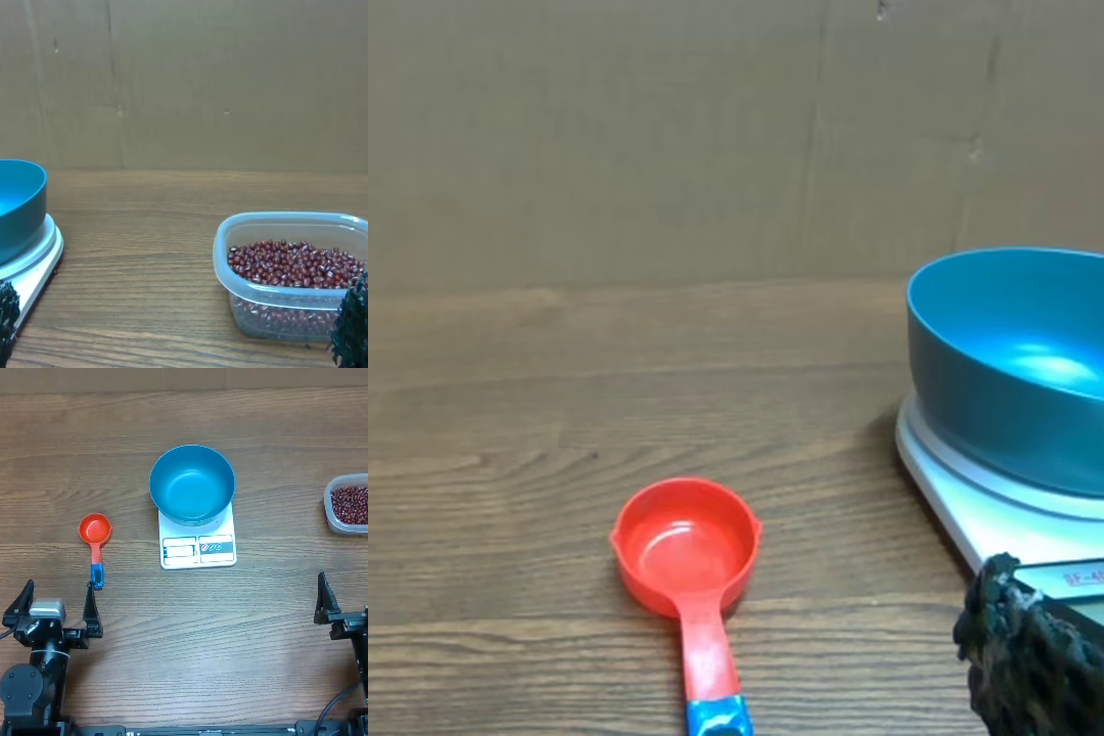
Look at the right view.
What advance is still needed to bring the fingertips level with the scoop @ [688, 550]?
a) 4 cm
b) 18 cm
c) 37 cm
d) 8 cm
b)

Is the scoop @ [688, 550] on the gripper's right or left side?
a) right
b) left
a)

